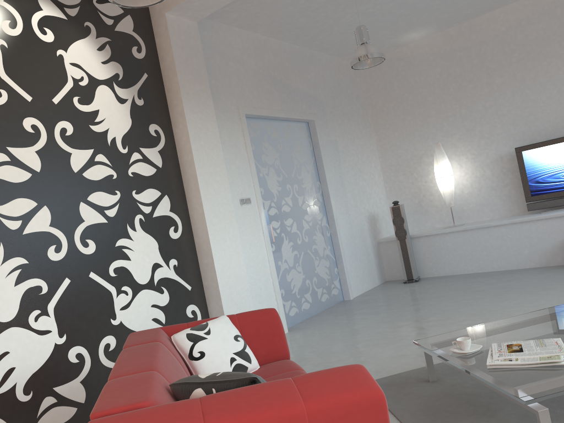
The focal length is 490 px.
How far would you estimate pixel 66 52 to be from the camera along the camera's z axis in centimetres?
386

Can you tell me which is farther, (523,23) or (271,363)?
(523,23)

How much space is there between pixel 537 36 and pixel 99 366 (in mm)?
6547

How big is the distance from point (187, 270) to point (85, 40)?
2128mm

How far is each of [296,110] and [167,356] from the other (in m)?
4.48

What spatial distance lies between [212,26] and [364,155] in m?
3.31

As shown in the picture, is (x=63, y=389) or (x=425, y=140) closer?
(x=63, y=389)

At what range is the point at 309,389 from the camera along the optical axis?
61.2 inches

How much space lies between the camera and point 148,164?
4.30 meters

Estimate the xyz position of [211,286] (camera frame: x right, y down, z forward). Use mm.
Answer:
(-646, 692, 4495)

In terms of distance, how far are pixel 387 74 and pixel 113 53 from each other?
4.83 metres

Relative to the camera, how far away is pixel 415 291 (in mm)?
6239

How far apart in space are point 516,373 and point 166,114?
11.7ft

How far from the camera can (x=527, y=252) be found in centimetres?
628

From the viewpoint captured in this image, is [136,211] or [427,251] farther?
[427,251]

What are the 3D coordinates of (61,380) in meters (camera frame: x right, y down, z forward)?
(-1.53, 1.17, 3.39)

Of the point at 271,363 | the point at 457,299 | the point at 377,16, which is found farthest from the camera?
the point at 377,16

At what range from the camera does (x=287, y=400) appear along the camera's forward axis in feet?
4.97

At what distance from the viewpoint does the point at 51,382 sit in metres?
3.34

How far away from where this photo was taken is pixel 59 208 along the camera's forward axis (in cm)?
359

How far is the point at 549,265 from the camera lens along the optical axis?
20.2ft

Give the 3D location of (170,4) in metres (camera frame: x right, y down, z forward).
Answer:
(-1.01, -1.88, 4.44)

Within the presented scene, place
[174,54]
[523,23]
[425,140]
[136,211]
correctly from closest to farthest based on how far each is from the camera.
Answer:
[136,211], [174,54], [523,23], [425,140]
